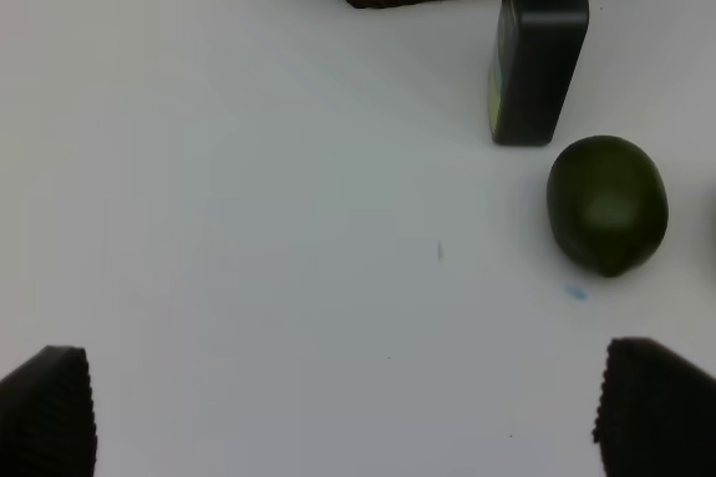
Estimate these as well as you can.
1. Starting a slow upward pan at the bottom of the picture, which would a viewer see before the other: the dark green bottle located at (543, 25) or the green fruit located at (607, 193)?
the green fruit
2. From the wrist camera's view, if the gripper slides right, is it moving away from or toward the dark green bottle located at (543, 25)?
toward
3. Scanning the gripper right-to-left across the camera view, does it line up with the dark green bottle located at (543, 25) before or after crossing where it is now?
before
